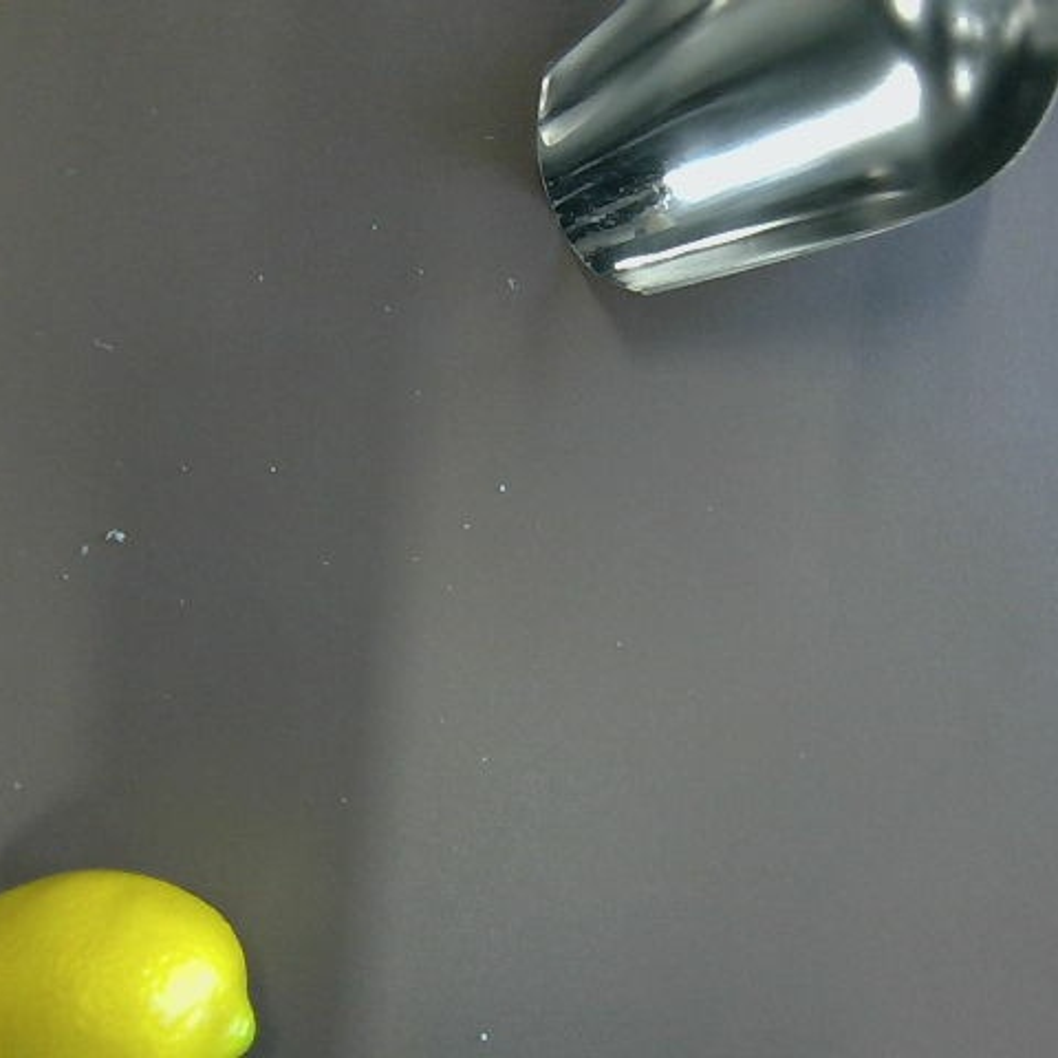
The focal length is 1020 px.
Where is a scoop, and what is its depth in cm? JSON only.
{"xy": [721, 137], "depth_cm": 28.8}
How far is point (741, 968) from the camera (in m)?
0.339
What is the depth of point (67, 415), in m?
0.310
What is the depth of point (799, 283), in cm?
31.6
